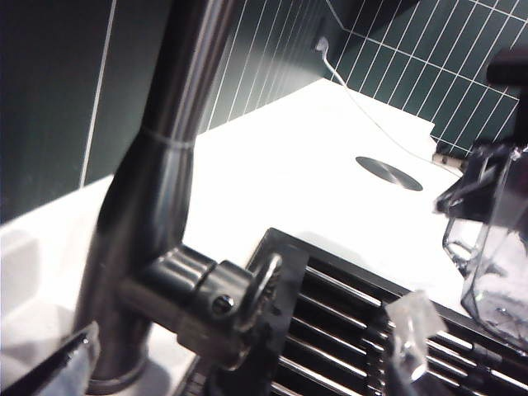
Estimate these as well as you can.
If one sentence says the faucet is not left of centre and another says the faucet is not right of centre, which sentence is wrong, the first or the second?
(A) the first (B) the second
A
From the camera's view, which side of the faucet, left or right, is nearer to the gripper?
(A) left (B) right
B
